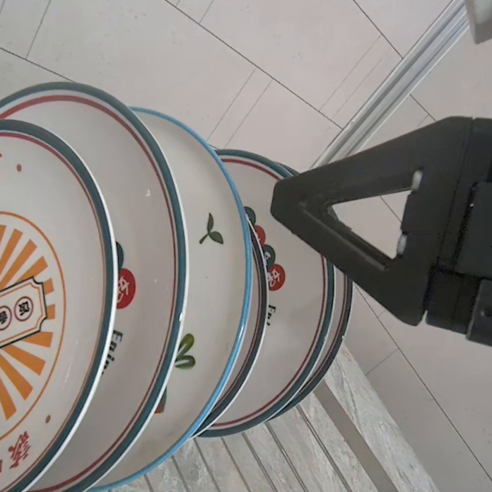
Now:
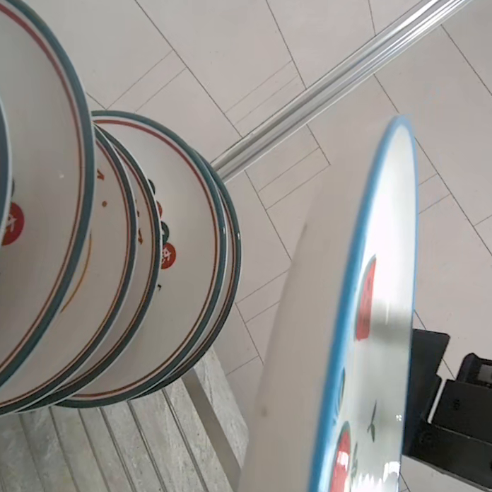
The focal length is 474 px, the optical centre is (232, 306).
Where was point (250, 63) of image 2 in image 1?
[336, 53]
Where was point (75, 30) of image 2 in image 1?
[166, 80]
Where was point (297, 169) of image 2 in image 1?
hidden
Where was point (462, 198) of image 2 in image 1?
out of view
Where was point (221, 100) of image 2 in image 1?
[313, 99]
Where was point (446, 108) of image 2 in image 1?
out of view
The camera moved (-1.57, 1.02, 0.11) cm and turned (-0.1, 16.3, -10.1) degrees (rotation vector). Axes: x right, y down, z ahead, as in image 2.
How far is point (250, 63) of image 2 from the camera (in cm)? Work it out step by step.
Same point in image 1: (336, 53)
Lens distortion: small, but non-square pixels can throw off triangulation
Depth by eye: about 71.5 cm
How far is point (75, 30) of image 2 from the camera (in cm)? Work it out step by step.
Same point in image 1: (166, 80)
Lens distortion: small, but non-square pixels can throw off triangulation
Depth by eye: about 55.5 cm
